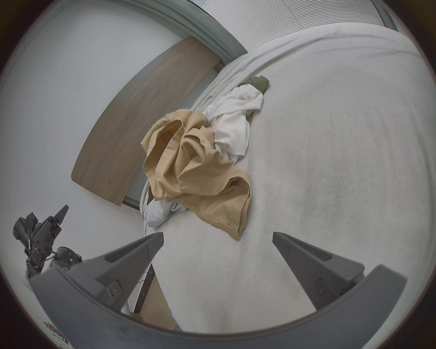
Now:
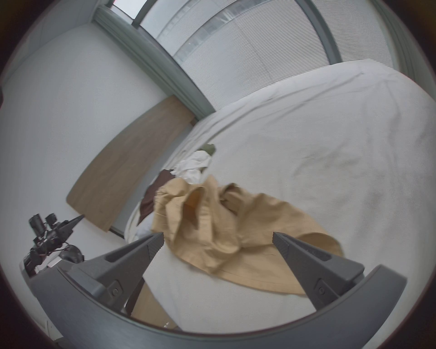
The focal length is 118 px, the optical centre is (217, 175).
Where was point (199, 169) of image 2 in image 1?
[245, 113]
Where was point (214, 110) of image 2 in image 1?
[246, 51]
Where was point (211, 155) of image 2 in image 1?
[263, 92]
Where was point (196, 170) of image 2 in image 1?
[239, 114]
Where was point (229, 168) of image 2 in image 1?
[319, 113]
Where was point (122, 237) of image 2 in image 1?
[138, 209]
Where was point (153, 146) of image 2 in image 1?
[169, 96]
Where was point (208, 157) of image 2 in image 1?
[260, 95]
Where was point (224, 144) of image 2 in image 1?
[283, 78]
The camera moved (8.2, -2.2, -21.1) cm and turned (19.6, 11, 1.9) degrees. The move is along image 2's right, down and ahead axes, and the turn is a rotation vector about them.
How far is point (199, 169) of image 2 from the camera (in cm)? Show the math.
Match in image 1: (245, 113)
Lens distortion: too large to triangulate
Estimated depth ≈ 48.8 cm
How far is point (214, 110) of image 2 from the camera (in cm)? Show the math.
Match in image 1: (246, 51)
Lens distortion: too large to triangulate
Estimated depth ≈ 127.4 cm
